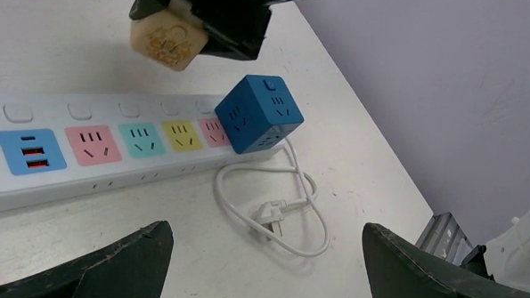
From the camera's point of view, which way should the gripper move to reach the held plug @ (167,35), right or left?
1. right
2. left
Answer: 2
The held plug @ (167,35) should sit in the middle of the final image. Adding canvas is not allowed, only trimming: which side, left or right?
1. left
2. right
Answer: 2
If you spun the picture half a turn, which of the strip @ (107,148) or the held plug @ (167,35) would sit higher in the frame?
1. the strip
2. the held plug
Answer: 1
